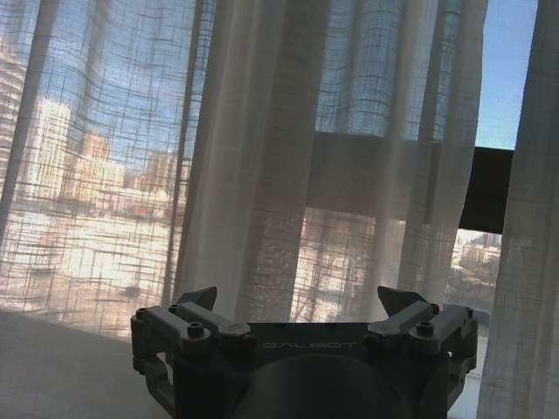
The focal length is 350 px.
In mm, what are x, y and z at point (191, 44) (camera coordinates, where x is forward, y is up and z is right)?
(2605, 1295, -679)

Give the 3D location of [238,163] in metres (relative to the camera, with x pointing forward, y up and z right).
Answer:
(2.420, 0.354, -0.301)

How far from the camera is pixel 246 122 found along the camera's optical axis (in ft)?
7.903

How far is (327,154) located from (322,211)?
0.377 metres

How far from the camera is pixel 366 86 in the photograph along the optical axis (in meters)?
2.233

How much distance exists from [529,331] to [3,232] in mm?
3699

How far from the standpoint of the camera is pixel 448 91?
222.6 centimetres

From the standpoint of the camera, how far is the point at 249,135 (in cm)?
240.0

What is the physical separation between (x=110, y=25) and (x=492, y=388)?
3659mm

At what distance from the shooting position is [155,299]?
2568 millimetres

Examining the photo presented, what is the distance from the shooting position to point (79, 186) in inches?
106.79

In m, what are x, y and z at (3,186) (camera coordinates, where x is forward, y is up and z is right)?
(2.716, 0.221, -2.214)

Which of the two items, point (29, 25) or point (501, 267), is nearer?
point (501, 267)

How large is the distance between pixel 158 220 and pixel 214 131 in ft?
2.640

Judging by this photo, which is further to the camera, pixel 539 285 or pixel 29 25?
pixel 29 25

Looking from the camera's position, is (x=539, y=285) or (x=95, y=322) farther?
(x=95, y=322)

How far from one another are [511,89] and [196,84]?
85.73 inches

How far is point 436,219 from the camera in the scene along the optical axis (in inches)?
87.48

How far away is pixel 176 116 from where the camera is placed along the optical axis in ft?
8.626

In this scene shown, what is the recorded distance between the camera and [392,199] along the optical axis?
222.8cm

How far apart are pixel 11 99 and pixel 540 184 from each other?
151.06 inches
